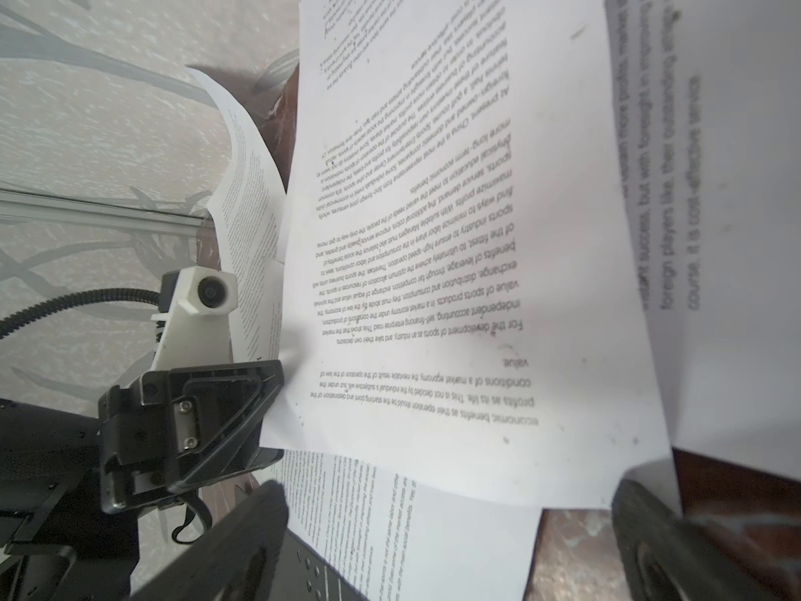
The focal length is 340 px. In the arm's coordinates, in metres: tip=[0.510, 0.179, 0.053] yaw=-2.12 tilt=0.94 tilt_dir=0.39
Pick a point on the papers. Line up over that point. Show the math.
Papers: at (446, 261)
Where the gripper would land: (520, 458)
Gap right in the picture ≈ -0.034 m
Gap up in the picture ≈ 0.068 m
Picture right, in the arm's axes = (cos(yaw), sin(yaw)) = (cos(-2.12), sin(-2.12)) = (-0.522, -0.853)
Picture up, in the arm's axes = (-sin(yaw), cos(yaw)) = (0.853, -0.522)
Move = gap right · picture right + gap up · picture up = -0.034 · (-0.522, -0.853) + 0.068 · (0.853, -0.522) = (0.076, -0.006) m
Goal = tip + move = (0.510, 0.179) + (0.076, -0.006) = (0.586, 0.173) m
Distance to move = √(0.076² + (-0.006)²) = 0.076 m
Already lined up (within 0.02 m)? 0.076 ≥ 0.02, so no
